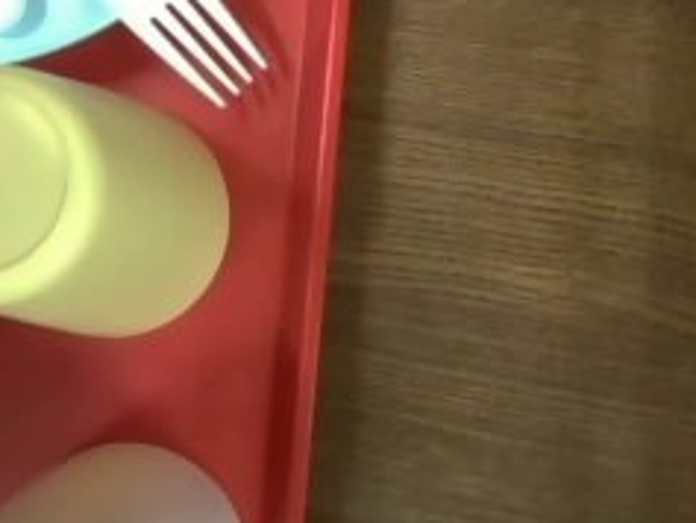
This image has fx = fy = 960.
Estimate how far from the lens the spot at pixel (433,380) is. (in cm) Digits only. 29.6
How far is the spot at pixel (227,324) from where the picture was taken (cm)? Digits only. 30.2
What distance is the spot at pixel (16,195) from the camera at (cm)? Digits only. 22.1
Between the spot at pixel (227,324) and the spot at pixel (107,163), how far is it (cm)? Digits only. 8.9
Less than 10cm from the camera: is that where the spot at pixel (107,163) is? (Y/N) N
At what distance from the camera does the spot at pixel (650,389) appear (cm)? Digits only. 28.7
